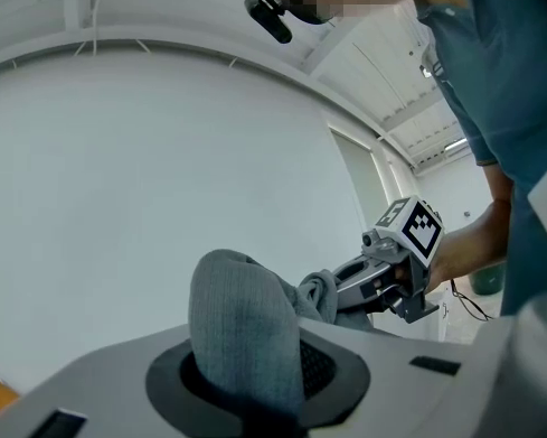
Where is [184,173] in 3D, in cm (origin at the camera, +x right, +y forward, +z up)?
(-38.4, 65.7, 20.5)

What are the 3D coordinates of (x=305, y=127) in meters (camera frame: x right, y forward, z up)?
(0.289, 1.350, 0.777)

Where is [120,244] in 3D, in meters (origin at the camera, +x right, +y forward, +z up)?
(-0.527, 0.438, -0.086)

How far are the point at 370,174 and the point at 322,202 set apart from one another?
1.707m

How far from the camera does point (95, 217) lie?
1.337 feet

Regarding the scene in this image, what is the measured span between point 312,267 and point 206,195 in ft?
2.159

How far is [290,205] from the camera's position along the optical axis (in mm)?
944

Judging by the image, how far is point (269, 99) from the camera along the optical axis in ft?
3.957

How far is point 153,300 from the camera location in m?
0.448

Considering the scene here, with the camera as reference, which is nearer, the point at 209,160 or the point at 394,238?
the point at 394,238

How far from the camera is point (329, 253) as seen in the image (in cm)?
101.3

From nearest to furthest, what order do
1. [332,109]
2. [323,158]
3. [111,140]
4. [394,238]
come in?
[394,238] < [111,140] < [323,158] < [332,109]

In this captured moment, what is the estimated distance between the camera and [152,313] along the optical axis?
1.419 ft

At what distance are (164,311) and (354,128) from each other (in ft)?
9.091

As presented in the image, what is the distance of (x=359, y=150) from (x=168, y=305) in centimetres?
283.7

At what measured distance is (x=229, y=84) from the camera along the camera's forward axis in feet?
3.358

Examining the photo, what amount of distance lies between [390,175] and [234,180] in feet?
10.023

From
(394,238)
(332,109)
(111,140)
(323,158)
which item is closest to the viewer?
(394,238)

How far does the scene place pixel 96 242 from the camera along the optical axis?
0.390 metres

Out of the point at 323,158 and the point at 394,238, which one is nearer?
the point at 394,238

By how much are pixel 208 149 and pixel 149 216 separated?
1.432 feet

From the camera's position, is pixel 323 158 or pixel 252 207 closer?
pixel 252 207

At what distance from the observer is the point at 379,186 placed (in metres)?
2.401
